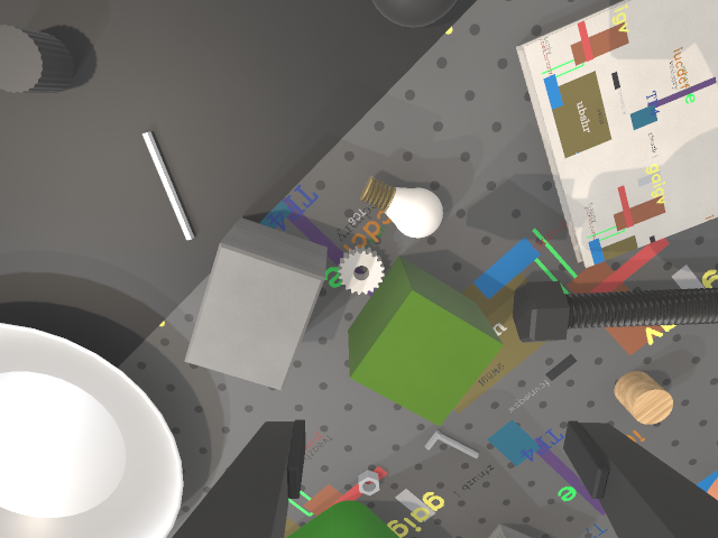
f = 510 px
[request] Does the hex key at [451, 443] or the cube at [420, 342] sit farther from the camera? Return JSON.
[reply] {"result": "hex key"}
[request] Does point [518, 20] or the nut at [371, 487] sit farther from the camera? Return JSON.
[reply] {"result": "nut at [371, 487]"}
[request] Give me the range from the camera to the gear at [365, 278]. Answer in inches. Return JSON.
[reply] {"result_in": 10.8}
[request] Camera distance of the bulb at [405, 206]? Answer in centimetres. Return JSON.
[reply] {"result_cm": 24.9}
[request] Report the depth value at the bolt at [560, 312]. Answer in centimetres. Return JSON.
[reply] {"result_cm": 26.0}
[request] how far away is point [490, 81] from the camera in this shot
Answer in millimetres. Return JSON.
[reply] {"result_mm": 253}
